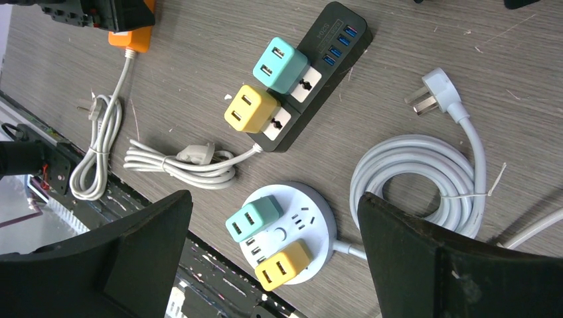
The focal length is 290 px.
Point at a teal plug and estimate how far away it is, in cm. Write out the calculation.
Location: (280, 69)
Opposite edges: (268, 86), (293, 48)
Size in the image = √((293 − 268)² + (86 − 48)²) = 45 px
Real size ≈ 3.8 cm
Depth = focal length × real size / size in the image = 290 × 3.8 / 45 = 24.5 cm
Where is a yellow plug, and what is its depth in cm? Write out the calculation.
Location: (278, 269)
Opposite edges: (259, 282), (308, 250)
Size in the image = √((308 − 259)² + (282 − 250)²) = 59 px
Real size ≈ 5.5 cm
Depth = focal length × real size / size in the image = 290 × 5.5 / 59 = 27.0 cm
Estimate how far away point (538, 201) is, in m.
0.23
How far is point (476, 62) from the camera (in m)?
0.25
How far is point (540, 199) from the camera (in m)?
0.23
